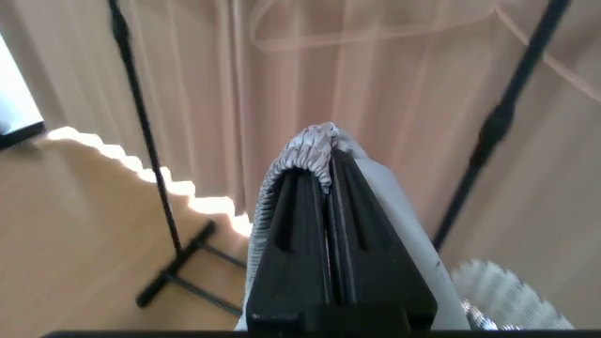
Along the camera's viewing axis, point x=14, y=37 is 119.5 cm out.
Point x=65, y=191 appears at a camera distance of 137.0 cm.
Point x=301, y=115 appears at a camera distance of 86.7 cm.
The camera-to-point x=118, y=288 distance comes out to 101.8 cm.
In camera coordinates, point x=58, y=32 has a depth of 105.2 cm.
